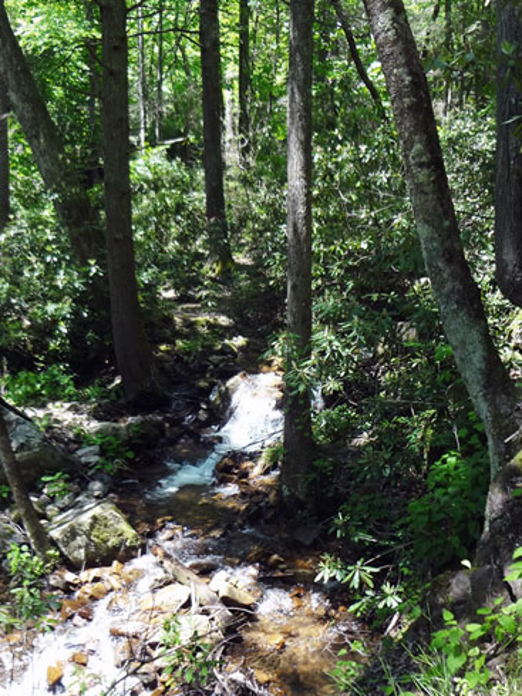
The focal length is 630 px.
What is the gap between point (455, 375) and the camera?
557 centimetres

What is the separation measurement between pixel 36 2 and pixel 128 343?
9.80m

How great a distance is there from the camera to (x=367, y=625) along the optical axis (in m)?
5.31

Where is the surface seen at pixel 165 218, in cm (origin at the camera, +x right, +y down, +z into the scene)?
(-213, -288, 1400)

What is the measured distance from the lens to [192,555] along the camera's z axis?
21.1 ft

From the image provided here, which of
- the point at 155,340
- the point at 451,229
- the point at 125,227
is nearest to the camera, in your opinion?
the point at 451,229

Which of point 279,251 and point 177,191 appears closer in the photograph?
point 279,251

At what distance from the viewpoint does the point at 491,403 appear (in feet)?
14.2

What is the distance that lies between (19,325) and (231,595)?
5.87 m

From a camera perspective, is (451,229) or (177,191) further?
(177,191)

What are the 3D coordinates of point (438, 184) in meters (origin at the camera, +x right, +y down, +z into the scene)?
(1.16, -1.07, 4.22)

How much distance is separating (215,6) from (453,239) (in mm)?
9694

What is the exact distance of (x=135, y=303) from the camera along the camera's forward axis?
31.2ft

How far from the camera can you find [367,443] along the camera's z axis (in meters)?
6.25

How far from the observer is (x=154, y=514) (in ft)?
23.9

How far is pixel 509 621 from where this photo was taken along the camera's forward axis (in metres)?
3.02

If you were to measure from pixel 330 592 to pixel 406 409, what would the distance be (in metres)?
1.82

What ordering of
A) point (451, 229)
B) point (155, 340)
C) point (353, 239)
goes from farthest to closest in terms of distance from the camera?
point (155, 340)
point (353, 239)
point (451, 229)

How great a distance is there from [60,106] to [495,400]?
488 inches

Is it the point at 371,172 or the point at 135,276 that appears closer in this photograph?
the point at 371,172

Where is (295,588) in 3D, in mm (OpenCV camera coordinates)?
(309, 2211, 5897)

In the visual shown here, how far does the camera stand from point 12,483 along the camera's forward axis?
18.6ft

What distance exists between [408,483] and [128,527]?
9.39ft
